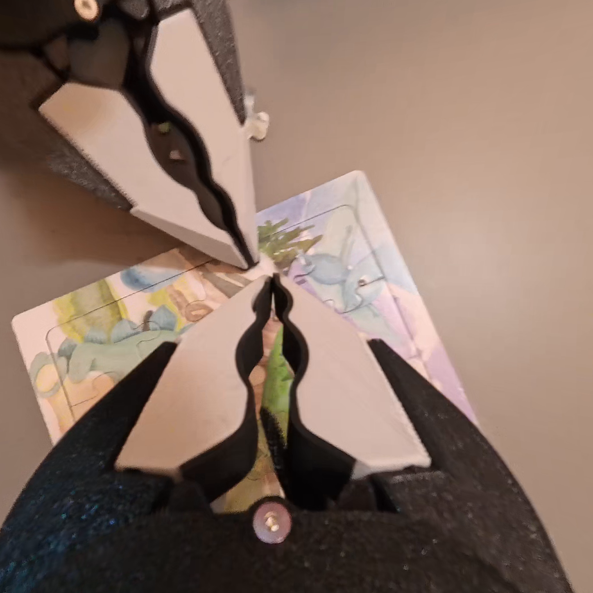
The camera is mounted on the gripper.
Question: Please determine how far apart the spot at (377, 8) and the spot at (580, 582) are. Report lengths in centimetres. Roughly is fine. Don't use digits.
Answer: Thirty-two centimetres

Question: Give me the depth of the spot at (458, 288). Report lengths in centimetres. Roughly is fine. Don't use digits.
Answer: Eighteen centimetres

Question: Depth comparison between the spot at (377, 8) and the spot at (394, 375): which is farther?
Answer: The spot at (377, 8)

Question: Say whether the spot at (101, 268) is located less than 40 centimetres from the camera that shot this. (Y/N)
Answer: Y

Question: Estimate the distance between the camera and the spot at (392, 293). Report lengths in centimetres. Roughly is fine. Don't use digits.
Answer: Eighteen centimetres

Question: Estimate how far from the lens the spot at (21, 163) is. Report lengths in centimetres. Roughly is fine. Don't use digits.
Answer: Nineteen centimetres

